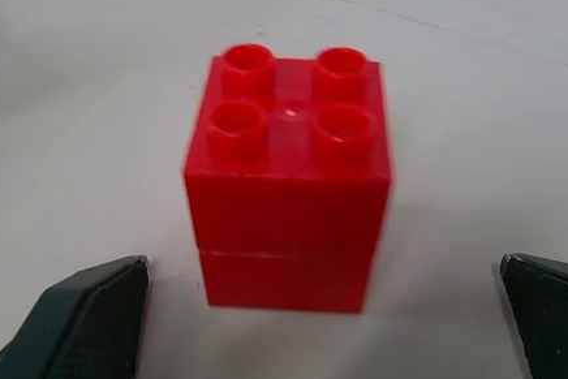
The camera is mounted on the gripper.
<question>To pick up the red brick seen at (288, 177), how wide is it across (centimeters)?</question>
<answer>about 3.1cm</answer>
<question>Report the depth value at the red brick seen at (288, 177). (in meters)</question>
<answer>about 0.078m</answer>
